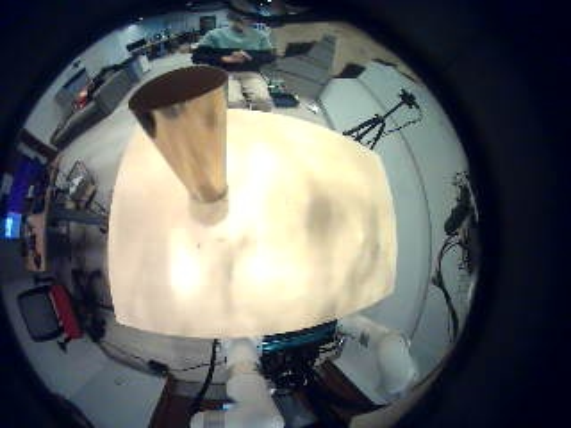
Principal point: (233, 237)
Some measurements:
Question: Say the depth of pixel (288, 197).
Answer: 36.7 centimetres

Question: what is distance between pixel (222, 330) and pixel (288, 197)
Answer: 43.2 centimetres

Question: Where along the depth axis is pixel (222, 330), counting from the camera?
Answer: 33.1 centimetres

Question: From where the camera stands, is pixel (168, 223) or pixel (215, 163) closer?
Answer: pixel (215, 163)

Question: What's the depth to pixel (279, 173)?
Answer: 36.9 centimetres

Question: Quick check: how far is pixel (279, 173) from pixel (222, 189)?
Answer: 19.1 centimetres

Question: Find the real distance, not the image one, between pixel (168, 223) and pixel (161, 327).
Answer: 30.9 centimetres

